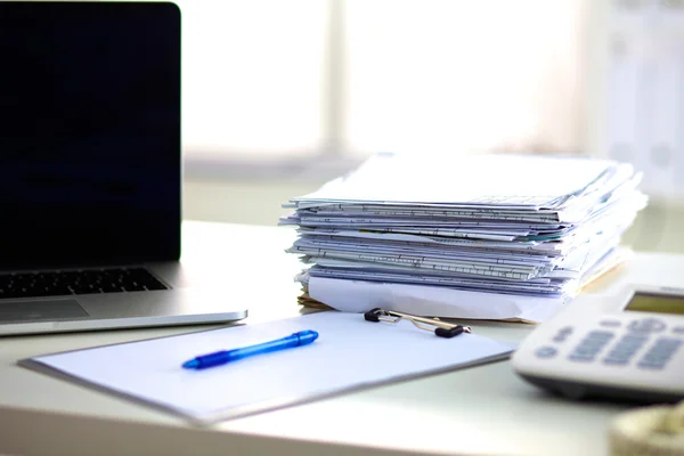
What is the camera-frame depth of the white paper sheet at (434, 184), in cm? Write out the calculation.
Opposite edges: (292, 202), (615, 162)
Physical span across the line of sight: about 29.7 cm
Span in the image = sqrt((615 - 292)^2 + (202 - 162)^2) = 325 px
Focal length: about 1740 px
Distance = focal length * physical span / span in the image = 1740 * 29.7 / 325 = 159.0 cm
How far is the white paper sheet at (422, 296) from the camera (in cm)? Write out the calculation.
Opposite edges: (307, 292), (555, 311)
Physical span across the line of sight: about 21.4 cm
Span in the image = sqrt((555 - 307)^2 + (311 - 292)^2) = 249 px
Distance = focal length * physical span / span in the image = 1740 * 21.4 / 249 = 149.5 cm
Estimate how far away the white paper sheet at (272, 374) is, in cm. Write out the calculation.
Opposite edges: (26, 365), (509, 346)
Physical span across the line of sight: about 36.5 cm
Span in the image = sqrt((509 - 26)^2 + (365 - 346)^2) = 483 px
Distance = focal length * physical span / span in the image = 1740 * 36.5 / 483 = 131.5 cm
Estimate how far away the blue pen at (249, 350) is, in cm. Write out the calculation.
Opposite edges: (182, 367), (318, 334)
Physical span across the line of sight: about 10.7 cm
Span in the image = sqrt((318 - 182)^2 + (367 - 334)^2) = 140 px
Distance = focal length * physical span / span in the image = 1740 * 10.7 / 140 = 133.0 cm
